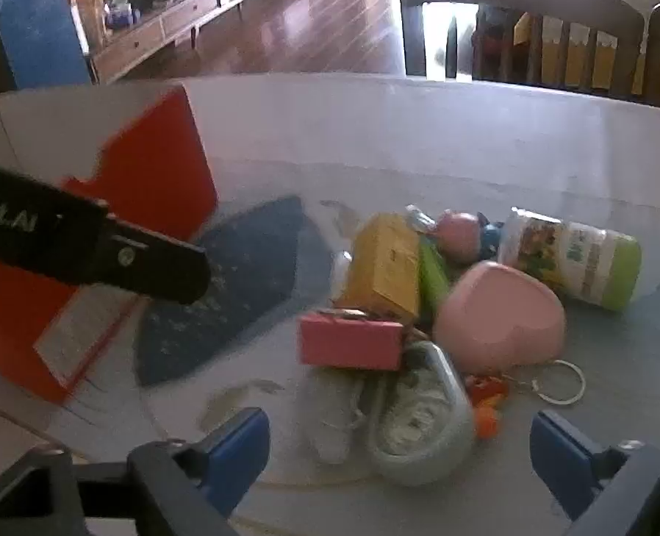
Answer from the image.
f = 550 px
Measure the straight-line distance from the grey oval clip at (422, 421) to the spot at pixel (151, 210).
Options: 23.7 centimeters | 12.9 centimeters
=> 23.7 centimeters
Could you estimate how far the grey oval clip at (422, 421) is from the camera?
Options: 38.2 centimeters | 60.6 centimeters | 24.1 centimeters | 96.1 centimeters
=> 24.1 centimeters
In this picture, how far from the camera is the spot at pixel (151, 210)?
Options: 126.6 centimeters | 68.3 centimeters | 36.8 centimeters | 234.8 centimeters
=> 36.8 centimeters
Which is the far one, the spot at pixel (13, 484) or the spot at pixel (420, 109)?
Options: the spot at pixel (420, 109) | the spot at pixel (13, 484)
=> the spot at pixel (420, 109)
